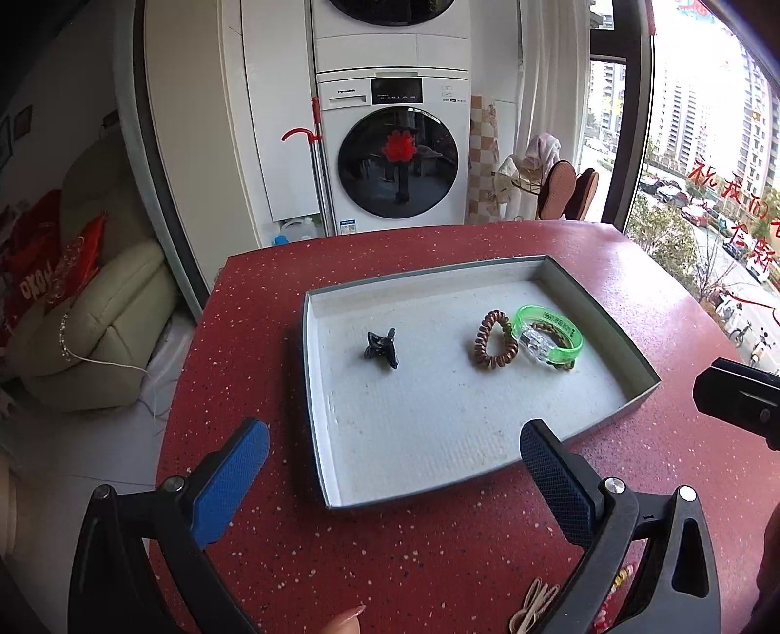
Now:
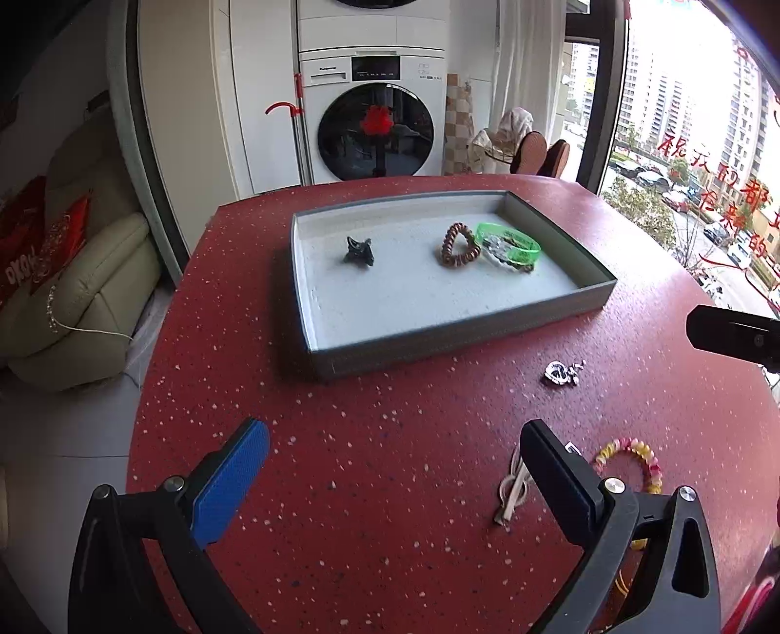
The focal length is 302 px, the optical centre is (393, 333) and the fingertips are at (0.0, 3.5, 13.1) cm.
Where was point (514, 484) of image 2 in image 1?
[524, 616]
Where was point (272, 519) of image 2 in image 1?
out of view
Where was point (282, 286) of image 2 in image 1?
[295, 381]
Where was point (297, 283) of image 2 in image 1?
[310, 392]
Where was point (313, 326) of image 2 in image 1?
[331, 450]
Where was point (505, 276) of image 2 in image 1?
[543, 378]
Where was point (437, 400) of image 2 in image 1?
[459, 539]
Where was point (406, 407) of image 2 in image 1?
[427, 547]
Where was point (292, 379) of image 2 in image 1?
[310, 507]
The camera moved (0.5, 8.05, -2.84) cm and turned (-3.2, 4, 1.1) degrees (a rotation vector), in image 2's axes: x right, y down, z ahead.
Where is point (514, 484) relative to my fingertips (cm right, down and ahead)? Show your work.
Same point in image 1: (524, 616)
Lens distortion: too large to triangulate
Estimated depth ≈ 15.5 cm
Right of the camera ≈ 7.3 cm
Down from the camera ≈ 9.0 cm
Offset = (right, down, depth) − fingertips = (7.3, 9.0, 15.5) − (0.0, 3.5, 13.1) = (7.3, 5.5, 2.4) cm
Would the fingertips close on that exact spot? no
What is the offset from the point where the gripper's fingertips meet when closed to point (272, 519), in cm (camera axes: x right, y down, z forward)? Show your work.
Same point in image 1: out of view, so can't triangulate
Estimated depth ≈ 14.4 cm
Right of the camera ≈ -7.2 cm
Down from the camera ≈ 11.0 cm
Offset = (right, down, depth) − fingertips = (-7.2, 11.0, 14.4) − (0.0, 3.5, 13.1) = (-7.2, 7.5, 1.3) cm
Would the fingertips close on that exact spot? no
